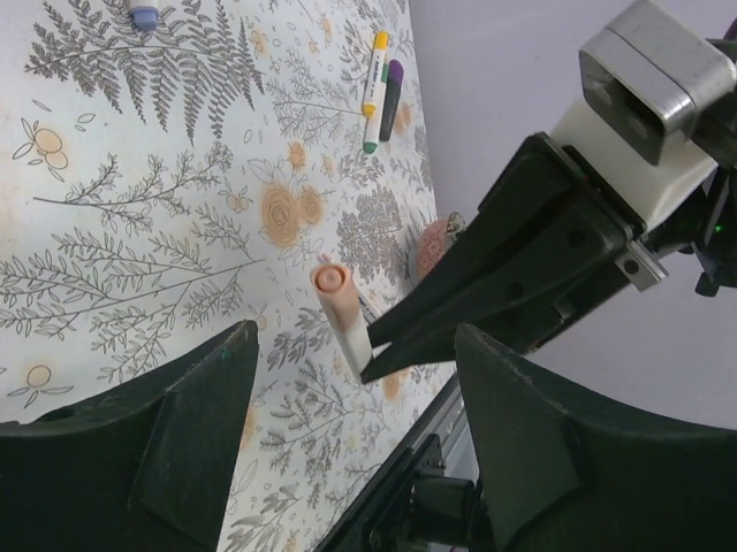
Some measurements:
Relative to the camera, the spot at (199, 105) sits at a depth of 25.6 cm.
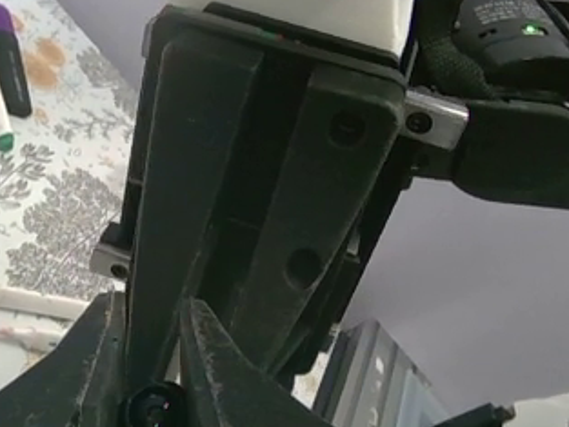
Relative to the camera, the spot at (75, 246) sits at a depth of 45.1 cm.
